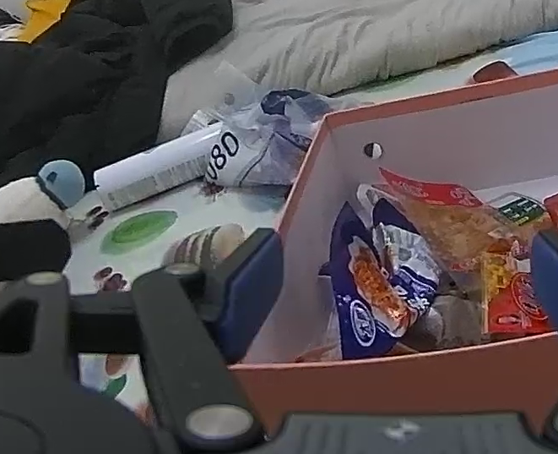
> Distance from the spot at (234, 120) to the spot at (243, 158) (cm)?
Approx. 4.8 cm
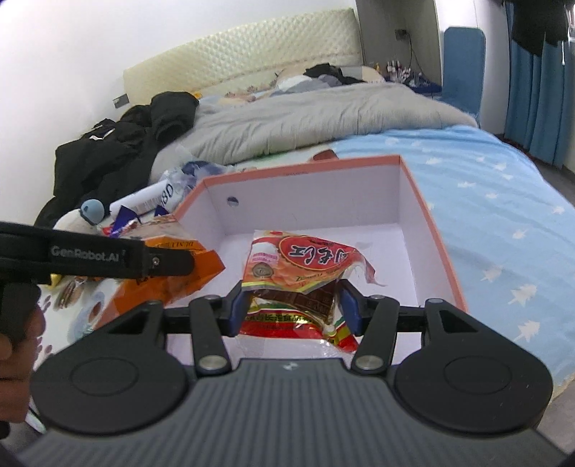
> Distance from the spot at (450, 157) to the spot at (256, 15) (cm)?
Approx. 176.9 cm
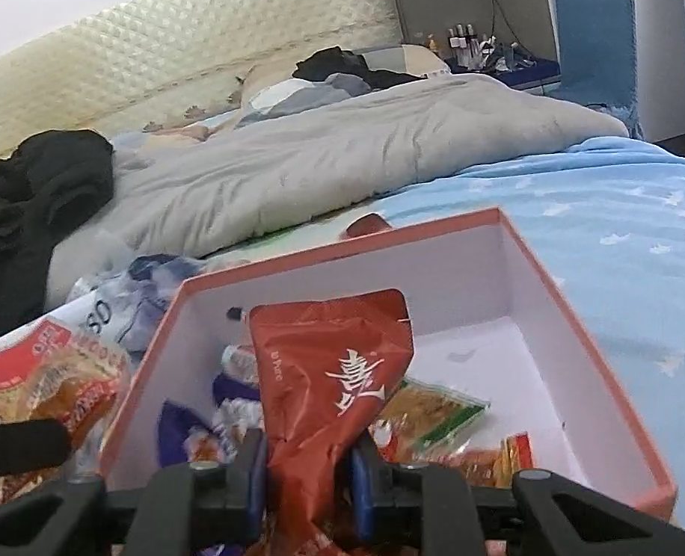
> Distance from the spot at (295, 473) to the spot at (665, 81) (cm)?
Approx. 240.4 cm
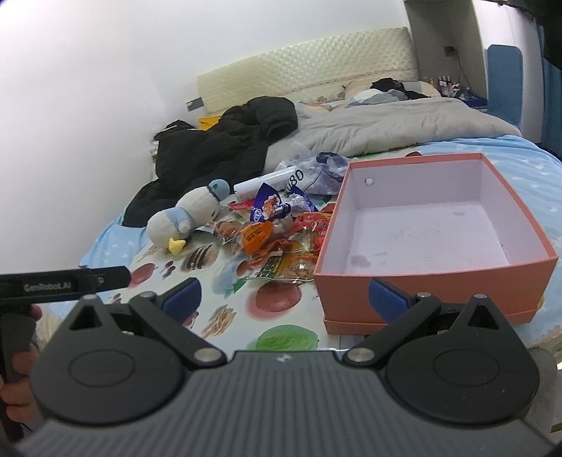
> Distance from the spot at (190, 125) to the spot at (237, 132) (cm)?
Approx. 148.2 cm
